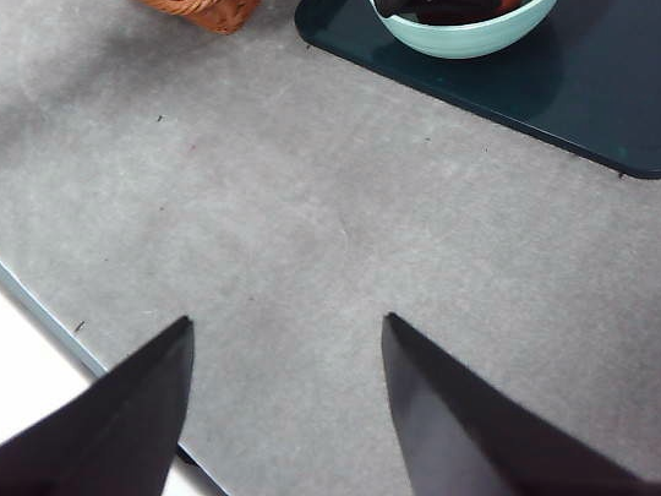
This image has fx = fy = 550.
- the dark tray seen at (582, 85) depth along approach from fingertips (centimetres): 21.4
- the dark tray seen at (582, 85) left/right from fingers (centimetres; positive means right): 16.8
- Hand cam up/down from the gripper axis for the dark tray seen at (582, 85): up
